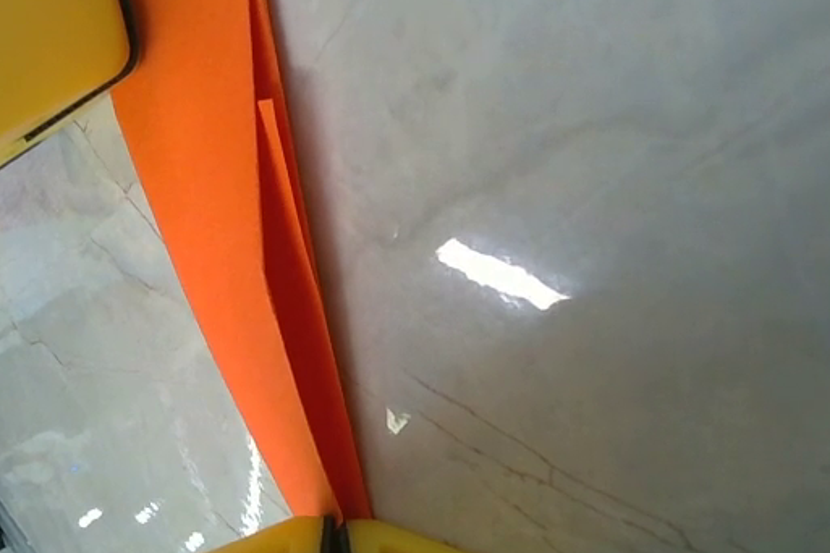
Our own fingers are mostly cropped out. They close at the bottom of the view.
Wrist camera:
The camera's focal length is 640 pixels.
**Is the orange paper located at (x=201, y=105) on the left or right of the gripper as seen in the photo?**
Left

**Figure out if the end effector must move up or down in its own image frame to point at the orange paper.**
Up

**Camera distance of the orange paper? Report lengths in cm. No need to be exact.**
About 8 cm

